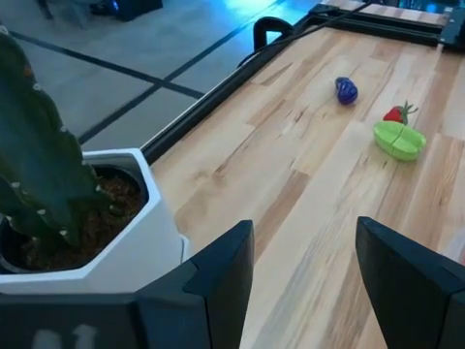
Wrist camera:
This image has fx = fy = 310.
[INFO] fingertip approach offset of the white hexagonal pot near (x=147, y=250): 5.0 inches.
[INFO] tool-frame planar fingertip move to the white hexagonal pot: 4.6 inches left; 3.6 inches down.
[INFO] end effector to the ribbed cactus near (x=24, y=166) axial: 3.2 inches.
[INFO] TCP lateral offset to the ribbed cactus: 6.3 inches left.
